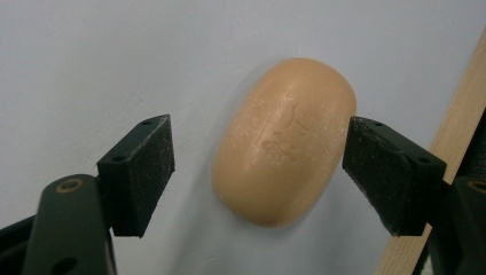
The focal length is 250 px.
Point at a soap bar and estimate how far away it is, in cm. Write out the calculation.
Position in the image: (283, 140)
Edge pixels: (245, 219), (323, 63)
Apparent size = sqrt((323 - 245)^2 + (219 - 63)^2) = 174 px
True size: about 9.2 cm
Depth = focal length * true size / apparent size = 250 * 9.2 / 174 = 13.2 cm
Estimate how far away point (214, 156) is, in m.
0.146
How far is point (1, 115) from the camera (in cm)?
15.0
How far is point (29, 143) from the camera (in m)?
0.147
